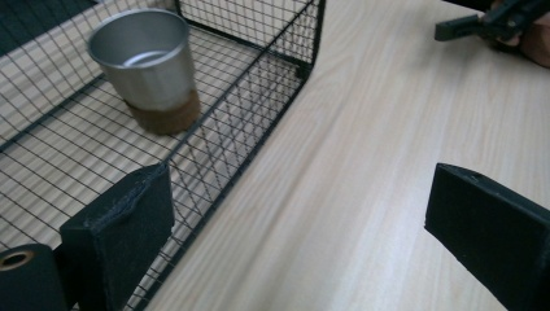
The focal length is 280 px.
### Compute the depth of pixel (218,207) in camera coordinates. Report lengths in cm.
24.4 cm.

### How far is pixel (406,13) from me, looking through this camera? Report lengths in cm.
42.6 cm.

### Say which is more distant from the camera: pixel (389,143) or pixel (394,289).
Pixel (389,143).

